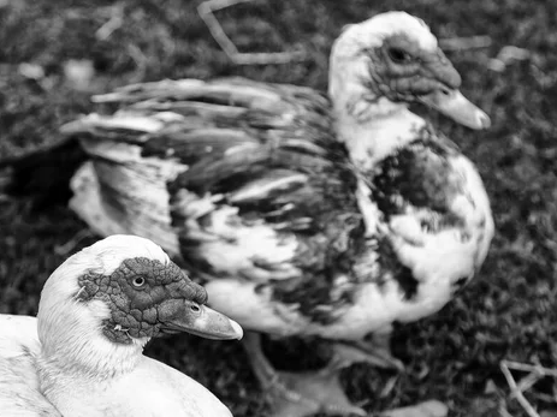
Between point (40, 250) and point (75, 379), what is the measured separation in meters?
1.42

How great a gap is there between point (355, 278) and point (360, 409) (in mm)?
659

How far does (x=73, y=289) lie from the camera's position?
2400 mm

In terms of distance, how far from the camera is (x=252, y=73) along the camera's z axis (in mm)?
4589

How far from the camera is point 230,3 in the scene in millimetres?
4926

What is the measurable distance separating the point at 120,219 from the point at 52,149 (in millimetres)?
511

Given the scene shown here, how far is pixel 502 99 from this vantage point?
15.0ft

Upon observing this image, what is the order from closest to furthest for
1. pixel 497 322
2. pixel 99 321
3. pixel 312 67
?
pixel 99 321
pixel 497 322
pixel 312 67

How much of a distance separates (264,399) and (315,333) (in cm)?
41

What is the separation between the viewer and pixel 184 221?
308cm

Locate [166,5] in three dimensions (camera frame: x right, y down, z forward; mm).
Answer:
(-646, -1174, 4898)

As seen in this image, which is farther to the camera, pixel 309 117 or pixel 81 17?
pixel 81 17

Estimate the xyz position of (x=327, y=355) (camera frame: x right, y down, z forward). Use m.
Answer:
(0.21, 0.61, 3.57)

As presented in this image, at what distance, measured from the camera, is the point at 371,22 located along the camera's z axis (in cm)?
312

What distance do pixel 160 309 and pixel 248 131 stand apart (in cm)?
96

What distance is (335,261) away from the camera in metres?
3.02

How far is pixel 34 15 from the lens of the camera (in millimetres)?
4723

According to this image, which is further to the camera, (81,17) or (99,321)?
(81,17)

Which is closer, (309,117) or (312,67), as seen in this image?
(309,117)

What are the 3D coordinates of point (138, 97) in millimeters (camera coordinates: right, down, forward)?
(-575, -456, 3492)

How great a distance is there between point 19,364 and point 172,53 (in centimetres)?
248

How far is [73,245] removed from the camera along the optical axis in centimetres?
384

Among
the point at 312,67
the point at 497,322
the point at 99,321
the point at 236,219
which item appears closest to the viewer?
the point at 99,321
